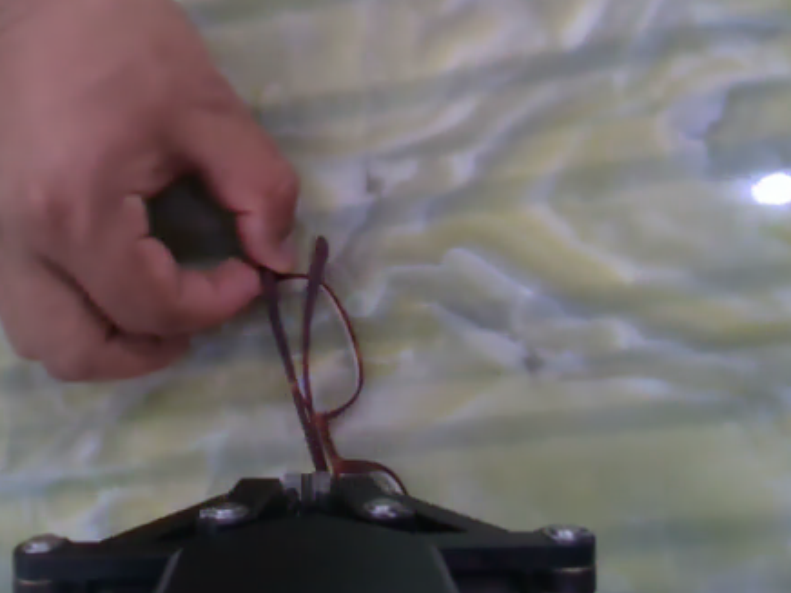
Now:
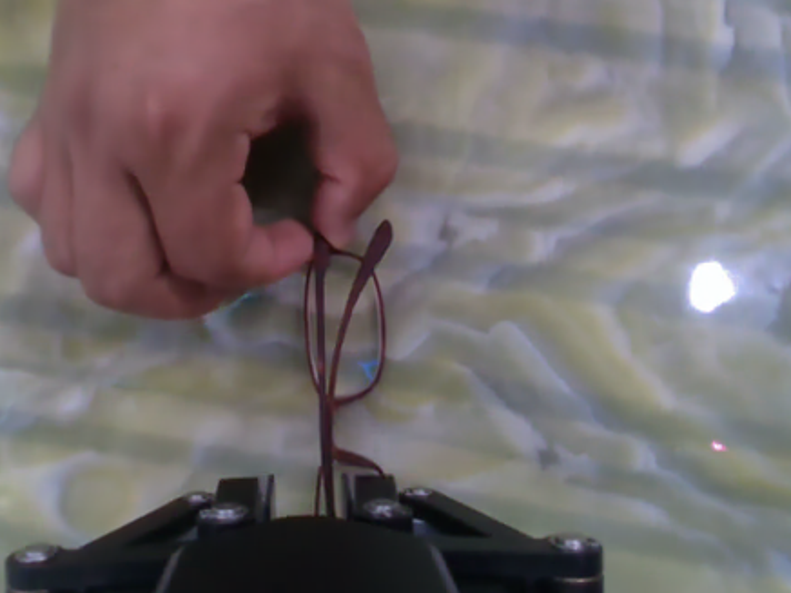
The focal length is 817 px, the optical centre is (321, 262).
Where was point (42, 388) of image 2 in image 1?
[57, 443]
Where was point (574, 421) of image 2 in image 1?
[547, 321]
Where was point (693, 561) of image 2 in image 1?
[708, 420]
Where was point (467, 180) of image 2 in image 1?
[374, 130]
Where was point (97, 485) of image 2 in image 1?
[131, 517]
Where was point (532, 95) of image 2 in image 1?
[408, 32]
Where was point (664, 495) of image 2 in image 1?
[658, 365]
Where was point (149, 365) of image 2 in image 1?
[144, 392]
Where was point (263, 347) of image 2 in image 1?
[240, 343]
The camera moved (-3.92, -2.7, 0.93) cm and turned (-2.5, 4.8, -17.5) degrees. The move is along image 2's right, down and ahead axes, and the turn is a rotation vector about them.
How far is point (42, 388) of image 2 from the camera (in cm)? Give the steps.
Same point in image 1: (57, 443)
Lens distortion: small
With the camera's turn undone = (57, 443) rotated by (2.5, -4.8, 17.5) degrees = (-56, 312)
Parallax in x = -56 - 42 = -98 px
Pixels from centre = -56 - 321 = -377 px
Depth = (focal length * move right - pixels from centre * move ahead) / parallax = (817 * (-3.92) - (-377) * 0.93) / (-98) = (-3202.64 - (-350.61)) / (-98) = -2852.03 / (-98) = 29.1 cm
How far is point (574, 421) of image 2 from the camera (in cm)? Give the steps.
Same point in image 1: (547, 321)
Lens distortion: small
With the camera's turn undone = (547, 321) rotated by (2.5, -4.8, 17.5) degrees = (453, 339)
Parallax in x = 453 - 574 = -121 px
Pixels from centre = 453 - 321 = 132 px
Depth = (focal length * move right - pixels from centre * move ahead) / parallax = (817 * (-3.92) - 132 * 0.93) / (-121) = (-3202.64 - 122.76) / (-121) = -3325.4 / (-121) = 27.5 cm
